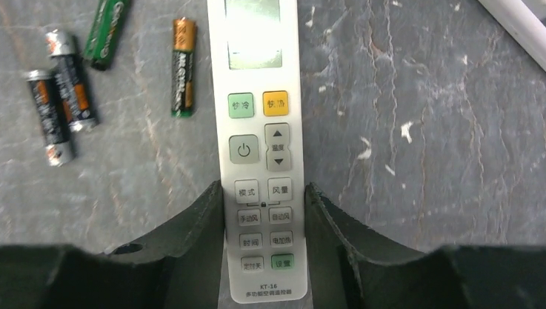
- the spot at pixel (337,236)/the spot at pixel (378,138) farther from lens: spot at pixel (378,138)
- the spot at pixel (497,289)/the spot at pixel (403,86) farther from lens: spot at pixel (403,86)
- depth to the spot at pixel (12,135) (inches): 5.7
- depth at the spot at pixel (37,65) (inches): 5.5
